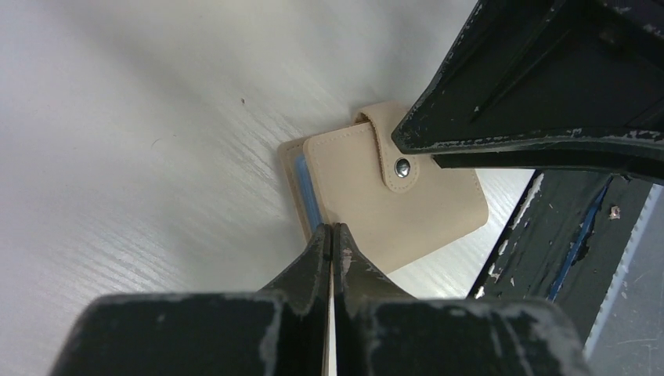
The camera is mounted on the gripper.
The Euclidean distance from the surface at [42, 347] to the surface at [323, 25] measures 17.9 cm.
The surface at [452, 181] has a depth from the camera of 18.2 cm.
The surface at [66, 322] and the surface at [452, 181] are 18.2 cm apart.
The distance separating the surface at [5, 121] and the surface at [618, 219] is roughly 37.7 cm.
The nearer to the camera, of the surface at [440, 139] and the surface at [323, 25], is the surface at [440, 139].
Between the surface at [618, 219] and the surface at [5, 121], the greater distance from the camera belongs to the surface at [618, 219].
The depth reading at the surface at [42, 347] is 12.5 cm.
